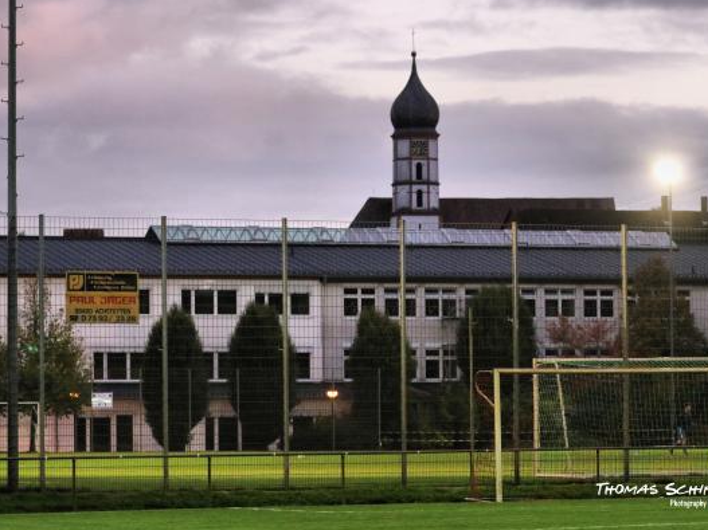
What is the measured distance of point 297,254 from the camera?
3909cm

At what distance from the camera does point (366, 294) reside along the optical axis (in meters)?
38.1

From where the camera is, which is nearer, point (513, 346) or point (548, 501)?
point (548, 501)

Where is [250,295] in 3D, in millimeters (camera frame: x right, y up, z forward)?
(-2192, -655, 37345)

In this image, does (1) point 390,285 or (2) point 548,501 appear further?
(1) point 390,285

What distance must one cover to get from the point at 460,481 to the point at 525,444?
8.90ft

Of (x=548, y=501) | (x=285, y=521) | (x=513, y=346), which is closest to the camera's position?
(x=285, y=521)

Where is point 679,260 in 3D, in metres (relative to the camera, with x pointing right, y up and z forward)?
(8.27, 0.10, 44.84)

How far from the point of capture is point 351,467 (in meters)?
36.1

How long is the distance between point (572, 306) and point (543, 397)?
3.19 meters

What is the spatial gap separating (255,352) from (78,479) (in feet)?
14.9

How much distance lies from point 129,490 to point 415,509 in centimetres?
656

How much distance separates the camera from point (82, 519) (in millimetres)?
27816

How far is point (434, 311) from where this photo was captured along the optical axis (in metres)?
38.5

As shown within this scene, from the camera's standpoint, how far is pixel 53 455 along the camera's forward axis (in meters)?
36.3

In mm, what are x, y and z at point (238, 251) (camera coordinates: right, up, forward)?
(-2677, 311, 40845)

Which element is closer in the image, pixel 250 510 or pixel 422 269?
pixel 250 510

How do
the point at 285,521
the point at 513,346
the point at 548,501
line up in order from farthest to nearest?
1. the point at 513,346
2. the point at 548,501
3. the point at 285,521

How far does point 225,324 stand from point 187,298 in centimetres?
125

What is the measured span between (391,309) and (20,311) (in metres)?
8.18

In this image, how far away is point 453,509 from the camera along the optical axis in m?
29.6

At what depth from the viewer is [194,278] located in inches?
1522

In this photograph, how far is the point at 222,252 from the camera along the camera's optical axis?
4019 centimetres
